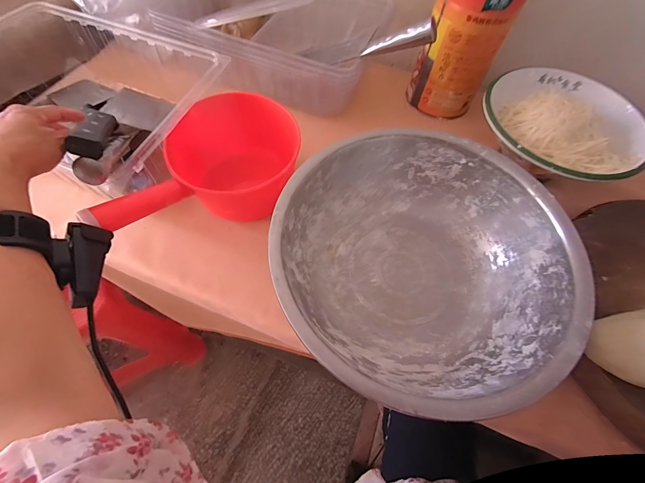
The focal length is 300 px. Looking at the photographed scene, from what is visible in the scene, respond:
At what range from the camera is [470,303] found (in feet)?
1.328

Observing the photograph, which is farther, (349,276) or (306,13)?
(306,13)

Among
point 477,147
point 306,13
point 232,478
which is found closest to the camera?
point 477,147

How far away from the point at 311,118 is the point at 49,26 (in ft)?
1.646

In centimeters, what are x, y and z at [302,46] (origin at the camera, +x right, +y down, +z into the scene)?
(-4.5, -42.8, 65.0)

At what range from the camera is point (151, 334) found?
750 millimetres

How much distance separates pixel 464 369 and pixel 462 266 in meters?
0.148

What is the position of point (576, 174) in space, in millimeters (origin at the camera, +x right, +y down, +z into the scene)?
(337, -88, 394)

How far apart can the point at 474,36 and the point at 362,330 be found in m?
0.466

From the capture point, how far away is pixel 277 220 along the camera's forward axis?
0.338 meters

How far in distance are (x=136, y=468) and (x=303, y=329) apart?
15.2 centimetres

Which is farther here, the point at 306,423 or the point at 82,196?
the point at 306,423

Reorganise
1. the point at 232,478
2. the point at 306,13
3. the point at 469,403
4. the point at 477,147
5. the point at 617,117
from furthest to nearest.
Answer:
the point at 232,478
the point at 306,13
the point at 617,117
the point at 477,147
the point at 469,403

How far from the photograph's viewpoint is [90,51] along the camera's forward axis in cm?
55.1

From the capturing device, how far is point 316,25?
0.633 m

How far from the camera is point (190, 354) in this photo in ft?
2.993

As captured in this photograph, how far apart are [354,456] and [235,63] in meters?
1.070

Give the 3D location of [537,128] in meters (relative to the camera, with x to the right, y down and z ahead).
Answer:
(0.315, -0.167, 0.436)

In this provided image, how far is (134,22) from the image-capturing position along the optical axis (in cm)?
54.5

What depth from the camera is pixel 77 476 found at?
14.0cm

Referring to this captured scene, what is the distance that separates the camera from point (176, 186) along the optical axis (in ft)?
1.205

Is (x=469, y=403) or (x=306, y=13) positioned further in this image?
(x=306, y=13)

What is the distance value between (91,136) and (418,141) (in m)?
0.389
